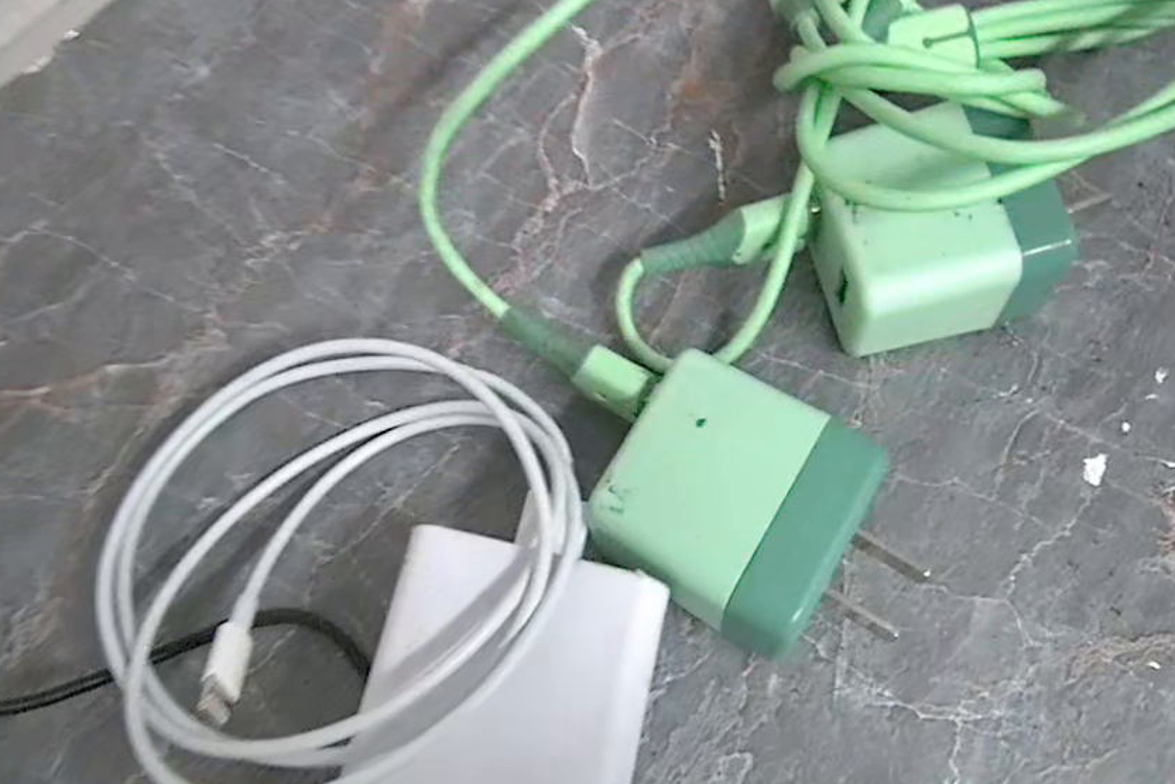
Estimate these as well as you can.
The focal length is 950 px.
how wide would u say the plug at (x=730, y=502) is approx. 45 mm
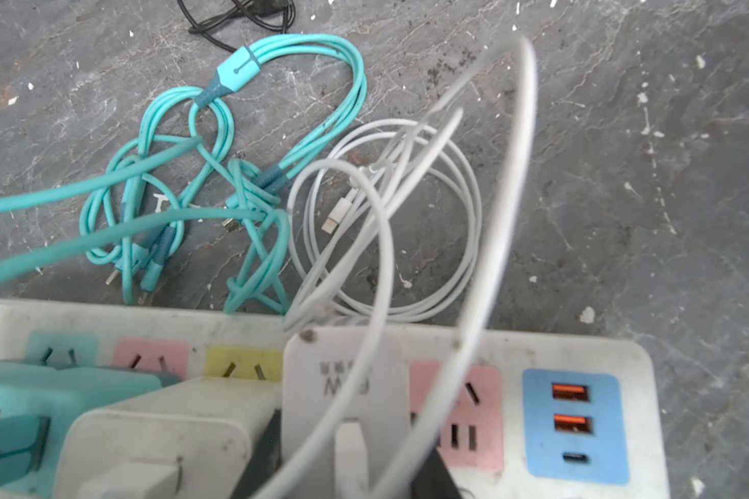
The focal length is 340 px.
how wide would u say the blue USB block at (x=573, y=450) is approx. 33 mm
